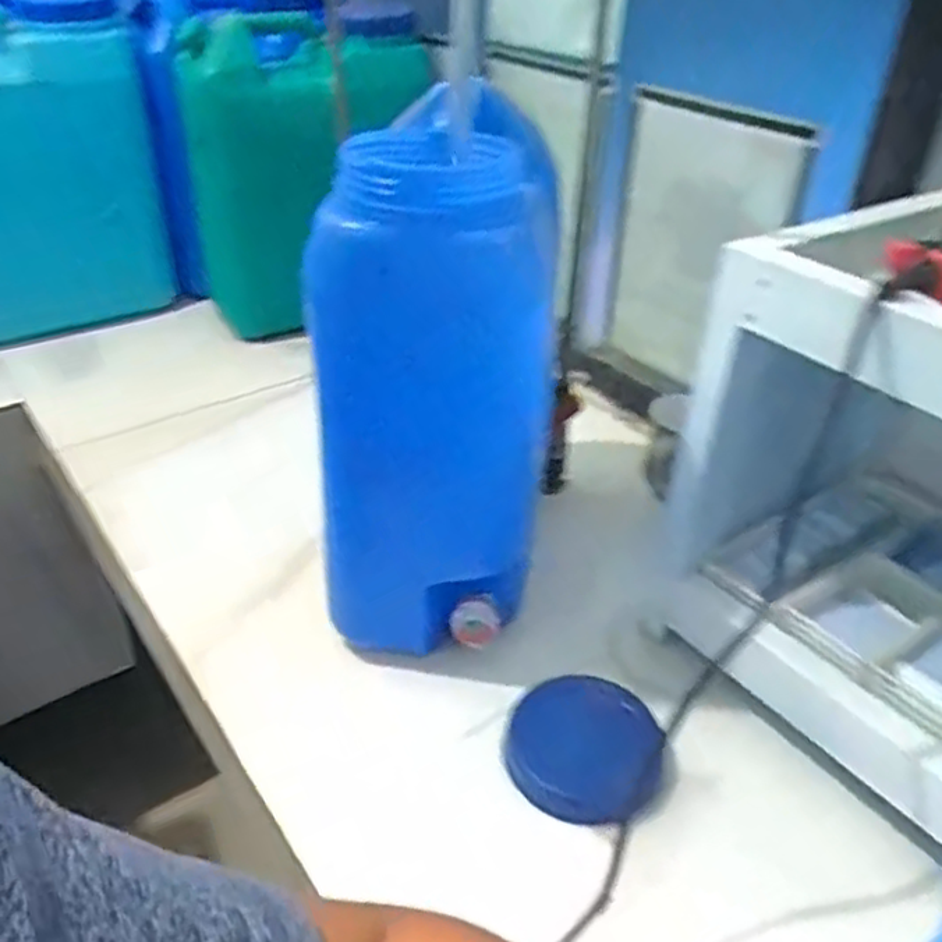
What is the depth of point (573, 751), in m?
0.63
